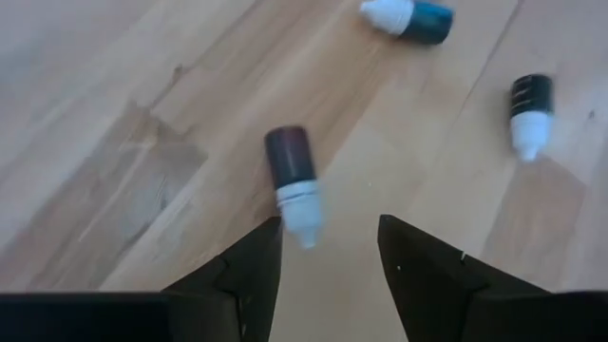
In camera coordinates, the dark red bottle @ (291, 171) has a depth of 12.6 cm.
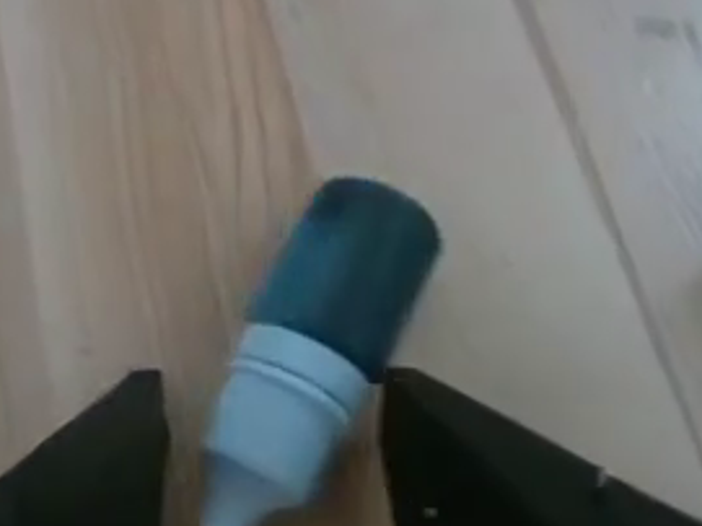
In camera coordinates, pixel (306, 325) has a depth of 9.8 cm.
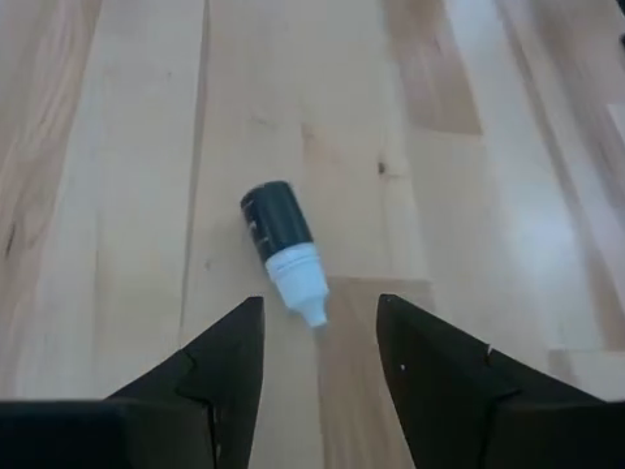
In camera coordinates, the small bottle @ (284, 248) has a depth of 13.5 cm.
